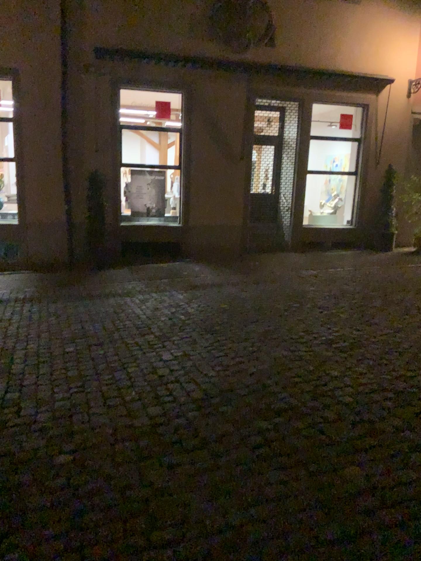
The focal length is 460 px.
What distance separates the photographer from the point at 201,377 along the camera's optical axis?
160 inches

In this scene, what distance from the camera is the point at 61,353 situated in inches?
186

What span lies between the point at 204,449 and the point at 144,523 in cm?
71

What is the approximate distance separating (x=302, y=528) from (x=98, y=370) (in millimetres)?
2552

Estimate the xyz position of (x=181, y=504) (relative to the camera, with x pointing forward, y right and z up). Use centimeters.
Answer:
(235, -14, -116)

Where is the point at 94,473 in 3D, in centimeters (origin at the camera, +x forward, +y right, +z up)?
(264, -66, -113)

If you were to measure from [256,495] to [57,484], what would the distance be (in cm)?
109

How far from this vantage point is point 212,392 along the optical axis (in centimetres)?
373

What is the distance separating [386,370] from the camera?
4.09m

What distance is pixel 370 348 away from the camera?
4691 millimetres

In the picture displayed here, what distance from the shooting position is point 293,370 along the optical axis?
13.7 feet

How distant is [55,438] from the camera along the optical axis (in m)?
3.05

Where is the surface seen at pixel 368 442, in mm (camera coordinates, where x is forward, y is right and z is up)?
(2889, 986, -1046)

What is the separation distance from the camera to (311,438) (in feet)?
9.70

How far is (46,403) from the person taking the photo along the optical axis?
11.7 ft
